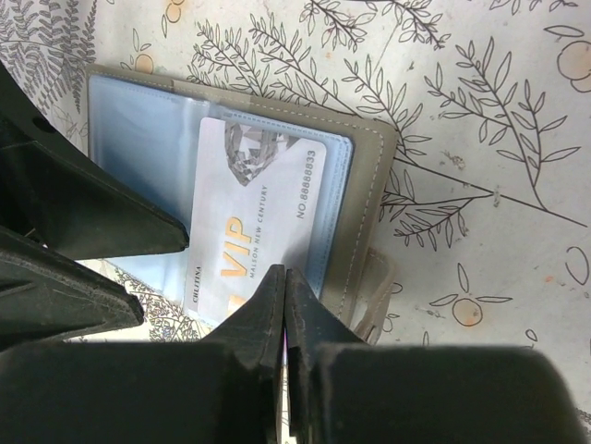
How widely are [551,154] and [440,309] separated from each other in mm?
57

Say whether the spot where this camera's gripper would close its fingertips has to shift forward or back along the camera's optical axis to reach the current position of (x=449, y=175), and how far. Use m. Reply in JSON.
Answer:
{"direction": "back", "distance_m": 0.025}

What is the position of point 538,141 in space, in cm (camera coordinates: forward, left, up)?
(11.1, -6.7, 2.2)

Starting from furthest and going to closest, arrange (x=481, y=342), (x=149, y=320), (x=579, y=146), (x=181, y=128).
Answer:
(x=149, y=320) → (x=181, y=128) → (x=481, y=342) → (x=579, y=146)

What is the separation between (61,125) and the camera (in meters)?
0.230

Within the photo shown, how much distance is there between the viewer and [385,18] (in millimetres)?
127

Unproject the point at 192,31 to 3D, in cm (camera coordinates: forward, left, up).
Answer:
(16.8, 4.4, 8.0)

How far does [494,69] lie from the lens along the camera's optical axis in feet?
0.374

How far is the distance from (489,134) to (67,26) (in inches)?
8.58

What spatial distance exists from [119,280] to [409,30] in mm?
192

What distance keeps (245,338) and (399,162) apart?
81mm

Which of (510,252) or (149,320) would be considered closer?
(510,252)

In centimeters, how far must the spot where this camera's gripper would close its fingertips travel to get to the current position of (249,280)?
1.9

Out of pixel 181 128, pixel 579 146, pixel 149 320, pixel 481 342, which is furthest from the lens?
pixel 149 320

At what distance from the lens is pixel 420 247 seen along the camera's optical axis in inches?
5.22

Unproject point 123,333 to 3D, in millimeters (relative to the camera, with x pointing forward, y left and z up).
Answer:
(231, 101, -65)

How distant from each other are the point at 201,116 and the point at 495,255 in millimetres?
118

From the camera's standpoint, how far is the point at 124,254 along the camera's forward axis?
181 mm

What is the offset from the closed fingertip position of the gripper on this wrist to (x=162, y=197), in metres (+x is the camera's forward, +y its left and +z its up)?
(0.030, 0.057, 0.031)

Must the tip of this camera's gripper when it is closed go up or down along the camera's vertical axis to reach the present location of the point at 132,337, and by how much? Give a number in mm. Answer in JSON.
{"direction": "down", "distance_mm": 47}

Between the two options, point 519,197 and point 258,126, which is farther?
point 258,126

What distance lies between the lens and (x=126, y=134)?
0.182 meters

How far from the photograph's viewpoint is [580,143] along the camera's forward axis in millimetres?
106

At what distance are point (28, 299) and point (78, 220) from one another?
0.049 meters

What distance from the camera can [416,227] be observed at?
0.433 ft

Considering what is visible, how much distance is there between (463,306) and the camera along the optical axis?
128 mm

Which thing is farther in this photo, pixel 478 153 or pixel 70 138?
pixel 70 138
